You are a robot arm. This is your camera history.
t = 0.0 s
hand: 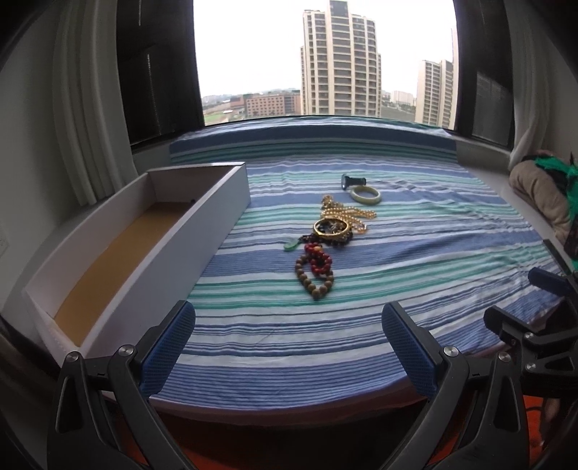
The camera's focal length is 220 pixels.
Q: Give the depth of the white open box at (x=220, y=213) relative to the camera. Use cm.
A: 38.7
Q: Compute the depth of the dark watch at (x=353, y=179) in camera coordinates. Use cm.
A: 53.6
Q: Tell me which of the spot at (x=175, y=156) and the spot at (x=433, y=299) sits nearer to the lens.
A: spot at (x=433, y=299)
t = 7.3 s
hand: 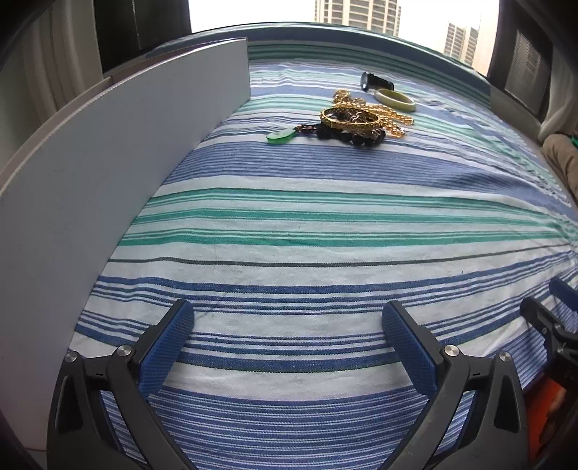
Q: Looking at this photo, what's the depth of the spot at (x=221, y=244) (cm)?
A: 13.7
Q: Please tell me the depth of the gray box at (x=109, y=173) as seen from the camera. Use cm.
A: 11.2
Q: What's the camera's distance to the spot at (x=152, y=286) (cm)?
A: 11.9
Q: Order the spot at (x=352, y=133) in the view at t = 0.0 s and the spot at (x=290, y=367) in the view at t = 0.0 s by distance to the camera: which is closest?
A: spot at (x=290, y=367) in the view at t = 0.0 s
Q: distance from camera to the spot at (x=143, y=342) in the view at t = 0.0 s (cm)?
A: 6.8
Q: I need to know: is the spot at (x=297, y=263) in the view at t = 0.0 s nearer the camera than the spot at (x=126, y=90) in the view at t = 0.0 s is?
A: Yes.
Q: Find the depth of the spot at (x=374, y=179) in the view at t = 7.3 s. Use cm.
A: 17.4
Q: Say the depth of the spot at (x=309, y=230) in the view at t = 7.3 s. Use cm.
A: 14.3
